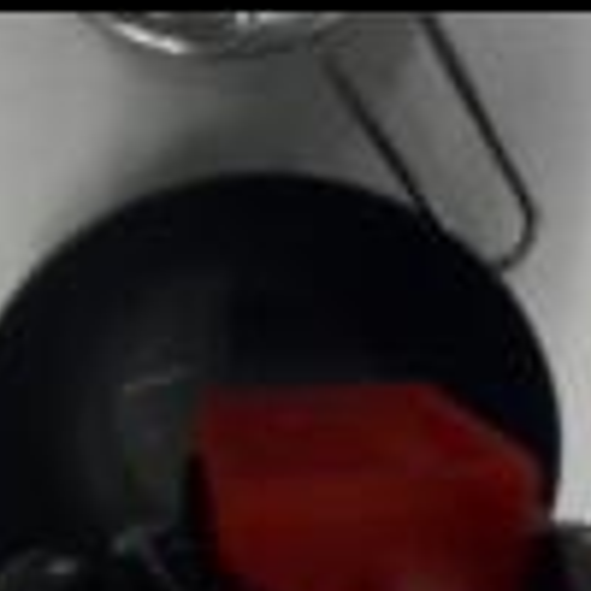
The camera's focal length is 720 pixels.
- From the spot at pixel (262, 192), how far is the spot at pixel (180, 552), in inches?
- 4.2 in
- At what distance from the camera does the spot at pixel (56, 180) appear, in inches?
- 9.5 in
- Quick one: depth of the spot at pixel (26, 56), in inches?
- 9.2 in
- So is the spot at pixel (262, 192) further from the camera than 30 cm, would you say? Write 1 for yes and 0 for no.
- 0
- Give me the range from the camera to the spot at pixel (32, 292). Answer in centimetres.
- 18.8 cm
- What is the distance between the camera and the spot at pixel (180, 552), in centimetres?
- 10.9 cm
